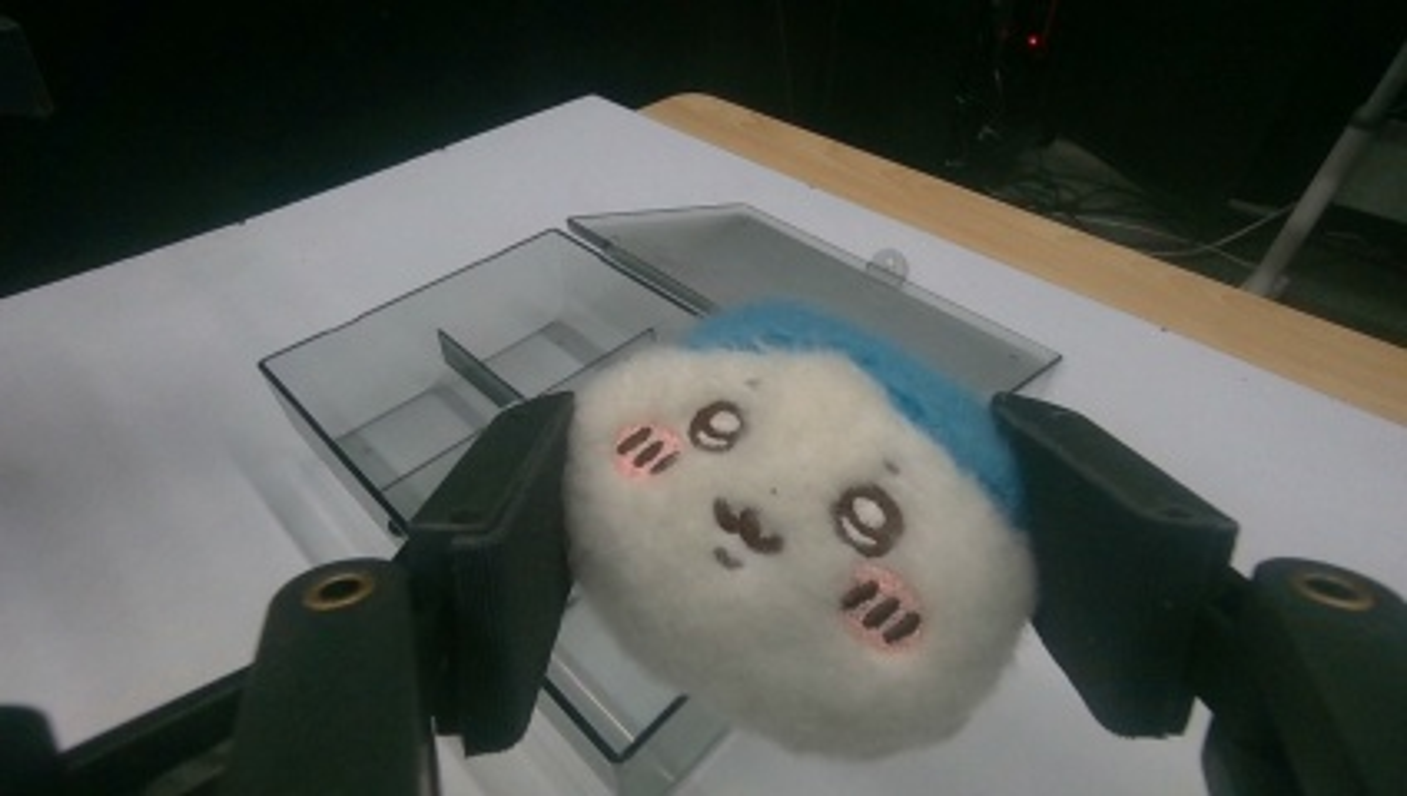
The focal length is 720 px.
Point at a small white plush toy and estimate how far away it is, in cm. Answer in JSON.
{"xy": [798, 519], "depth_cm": 7.2}
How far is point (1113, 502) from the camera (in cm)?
6.5
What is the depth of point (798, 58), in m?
1.424
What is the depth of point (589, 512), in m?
0.079
